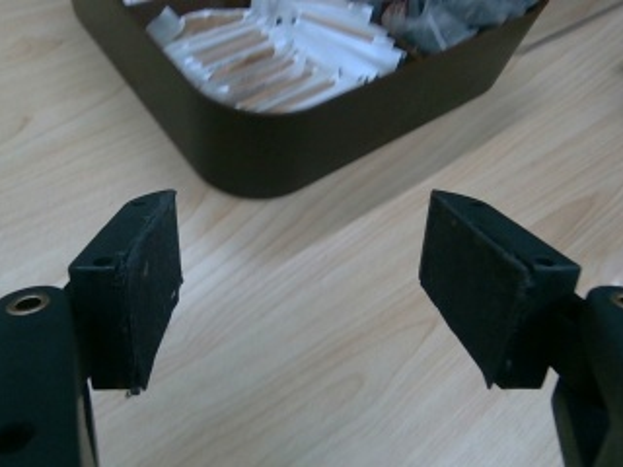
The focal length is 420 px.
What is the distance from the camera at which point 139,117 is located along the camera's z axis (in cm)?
25.2

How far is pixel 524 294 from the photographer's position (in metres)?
0.077

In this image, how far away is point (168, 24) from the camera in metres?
0.217

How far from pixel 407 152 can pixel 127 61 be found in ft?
0.597

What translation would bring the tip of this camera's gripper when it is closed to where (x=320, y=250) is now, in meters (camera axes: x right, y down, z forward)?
(0.005, 0.007, 0.112)

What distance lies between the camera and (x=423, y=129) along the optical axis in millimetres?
287

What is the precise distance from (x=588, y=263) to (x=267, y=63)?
20.7cm

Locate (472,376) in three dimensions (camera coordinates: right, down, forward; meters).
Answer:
(0.073, 0.066, 0.201)

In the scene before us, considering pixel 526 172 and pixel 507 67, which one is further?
pixel 507 67

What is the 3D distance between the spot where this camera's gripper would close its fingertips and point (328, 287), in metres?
0.104

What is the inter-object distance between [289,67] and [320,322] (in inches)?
5.14

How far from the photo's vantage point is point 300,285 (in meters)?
0.211

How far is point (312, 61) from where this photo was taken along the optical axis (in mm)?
225

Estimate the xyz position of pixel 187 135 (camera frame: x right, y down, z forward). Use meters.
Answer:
(-0.067, -0.053, 0.222)

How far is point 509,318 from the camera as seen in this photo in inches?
3.16

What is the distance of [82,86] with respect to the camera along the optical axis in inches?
10.20

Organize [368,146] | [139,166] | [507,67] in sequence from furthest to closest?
[507,67]
[368,146]
[139,166]

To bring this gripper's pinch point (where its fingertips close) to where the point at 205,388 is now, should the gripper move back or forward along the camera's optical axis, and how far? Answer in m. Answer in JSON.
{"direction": "forward", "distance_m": 0.065}

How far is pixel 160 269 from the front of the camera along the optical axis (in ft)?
0.299

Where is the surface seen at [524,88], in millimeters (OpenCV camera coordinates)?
(158, -108, 330)

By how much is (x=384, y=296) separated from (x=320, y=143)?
0.276 ft

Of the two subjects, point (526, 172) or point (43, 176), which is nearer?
point (43, 176)

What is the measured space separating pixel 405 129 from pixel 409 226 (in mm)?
71

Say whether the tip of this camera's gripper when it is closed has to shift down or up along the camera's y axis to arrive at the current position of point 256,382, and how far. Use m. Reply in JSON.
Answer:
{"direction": "down", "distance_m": 0.063}

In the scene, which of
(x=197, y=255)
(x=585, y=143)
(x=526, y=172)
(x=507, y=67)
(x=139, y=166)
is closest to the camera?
(x=197, y=255)

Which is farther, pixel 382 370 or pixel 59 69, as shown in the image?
pixel 59 69

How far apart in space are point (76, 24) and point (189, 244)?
0.206 m
